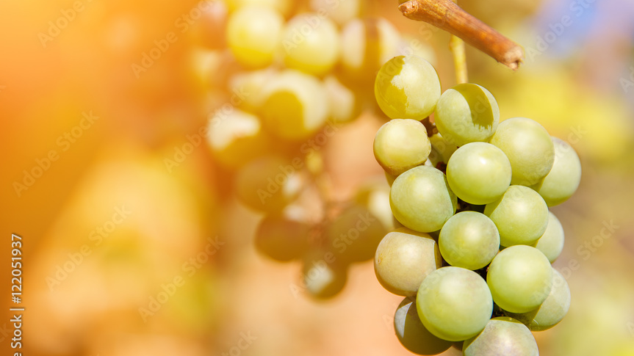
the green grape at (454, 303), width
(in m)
0.02
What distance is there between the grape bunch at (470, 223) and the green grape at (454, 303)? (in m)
0.02
